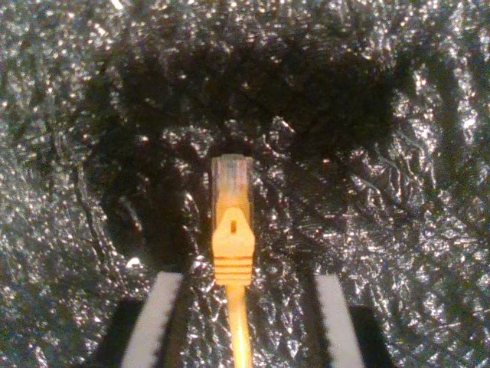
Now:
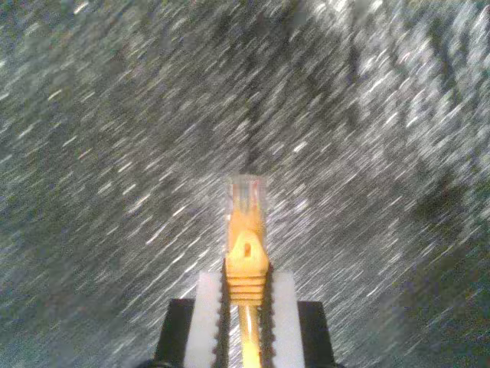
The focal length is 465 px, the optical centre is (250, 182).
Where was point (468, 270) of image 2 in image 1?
out of view
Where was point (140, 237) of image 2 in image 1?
out of view
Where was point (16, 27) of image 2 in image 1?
out of view
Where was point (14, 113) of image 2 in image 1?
out of view
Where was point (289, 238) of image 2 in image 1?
out of view
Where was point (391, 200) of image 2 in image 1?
out of view
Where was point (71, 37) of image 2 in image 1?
out of view
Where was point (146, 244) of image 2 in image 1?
out of view
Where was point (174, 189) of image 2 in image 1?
out of view
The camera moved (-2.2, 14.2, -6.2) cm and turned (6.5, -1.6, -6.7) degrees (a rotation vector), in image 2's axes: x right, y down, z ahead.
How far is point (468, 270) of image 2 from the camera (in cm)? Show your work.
Match in image 1: out of view, so can't triangulate
Depth ≈ 26.0 cm
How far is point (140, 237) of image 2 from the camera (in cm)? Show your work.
Match in image 1: out of view, so can't triangulate
Depth ≈ 25.2 cm
